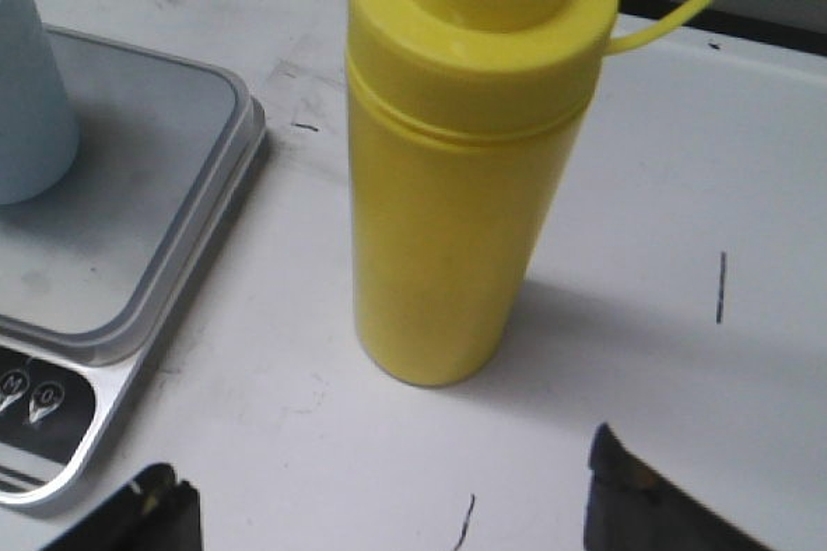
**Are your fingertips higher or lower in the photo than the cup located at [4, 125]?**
The fingertips are lower in the photo.

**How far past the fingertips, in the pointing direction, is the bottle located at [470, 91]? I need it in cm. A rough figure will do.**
Approximately 6 centimetres.

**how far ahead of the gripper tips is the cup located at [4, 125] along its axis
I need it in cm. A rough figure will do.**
Approximately 15 centimetres.

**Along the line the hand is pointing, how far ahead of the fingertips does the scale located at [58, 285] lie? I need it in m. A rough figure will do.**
Close to 0.15 metres.

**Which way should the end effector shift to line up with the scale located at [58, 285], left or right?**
From what I can see, left.

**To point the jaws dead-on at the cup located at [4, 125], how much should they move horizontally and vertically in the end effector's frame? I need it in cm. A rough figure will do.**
Move the gripper 13 centimetres left and 5 centimetres up.

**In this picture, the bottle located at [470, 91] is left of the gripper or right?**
Confirmed: right.

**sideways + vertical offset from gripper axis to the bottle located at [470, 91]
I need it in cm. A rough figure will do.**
Move 2 centimetres right and 6 centimetres up.

